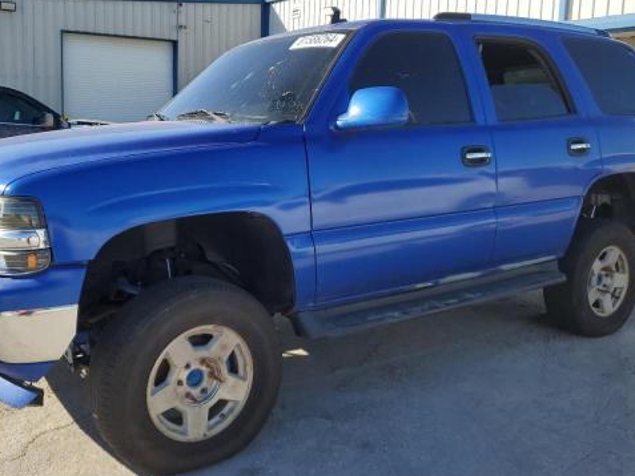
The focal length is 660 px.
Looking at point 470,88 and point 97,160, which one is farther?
point 470,88

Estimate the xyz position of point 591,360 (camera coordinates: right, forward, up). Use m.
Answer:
(1.82, 4.45, -0.81)

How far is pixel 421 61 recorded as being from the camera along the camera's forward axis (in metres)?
3.81

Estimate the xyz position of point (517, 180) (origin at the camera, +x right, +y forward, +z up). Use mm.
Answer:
(1227, 4076, 357)

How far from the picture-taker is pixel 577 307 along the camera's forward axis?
4.71 metres

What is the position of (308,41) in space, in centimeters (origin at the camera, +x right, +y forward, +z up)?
(-5, 377, 113)

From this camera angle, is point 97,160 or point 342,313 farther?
point 342,313

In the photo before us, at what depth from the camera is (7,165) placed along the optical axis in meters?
2.74

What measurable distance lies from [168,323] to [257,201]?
0.68 metres

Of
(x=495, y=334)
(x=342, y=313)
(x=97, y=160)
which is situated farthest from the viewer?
(x=495, y=334)

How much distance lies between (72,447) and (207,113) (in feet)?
6.15

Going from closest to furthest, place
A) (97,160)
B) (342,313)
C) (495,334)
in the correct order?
(97,160) → (342,313) → (495,334)

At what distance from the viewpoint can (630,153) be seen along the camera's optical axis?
15.7ft

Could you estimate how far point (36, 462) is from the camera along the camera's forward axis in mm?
3061

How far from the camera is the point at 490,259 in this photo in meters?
4.10

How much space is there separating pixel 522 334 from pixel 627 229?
111cm

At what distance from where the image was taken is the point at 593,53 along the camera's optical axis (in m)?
4.84

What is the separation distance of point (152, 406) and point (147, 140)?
118 centimetres

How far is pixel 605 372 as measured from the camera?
4.25 m

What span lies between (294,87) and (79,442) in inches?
82.6

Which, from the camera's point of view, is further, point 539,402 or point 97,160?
point 539,402

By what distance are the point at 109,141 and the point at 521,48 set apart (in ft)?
9.37

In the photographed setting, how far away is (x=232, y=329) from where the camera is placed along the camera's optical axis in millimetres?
2994
